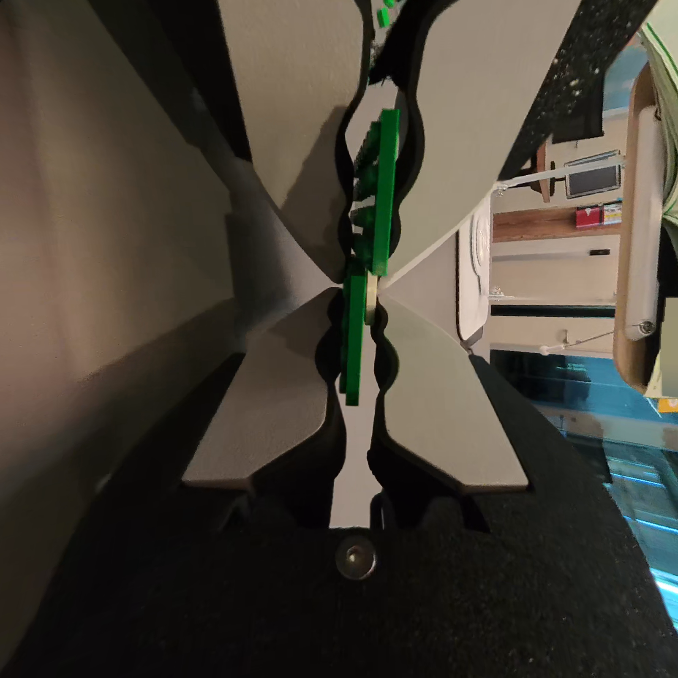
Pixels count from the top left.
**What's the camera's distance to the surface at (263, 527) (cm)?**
approx. 5.8 centimeters

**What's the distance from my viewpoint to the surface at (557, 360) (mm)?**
approx. 3441 millimeters

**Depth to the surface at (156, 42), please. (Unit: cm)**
approx. 9.1 centimeters

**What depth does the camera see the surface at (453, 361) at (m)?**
approx. 0.091 meters

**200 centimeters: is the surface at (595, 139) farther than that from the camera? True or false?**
true

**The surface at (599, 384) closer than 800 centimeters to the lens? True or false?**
true

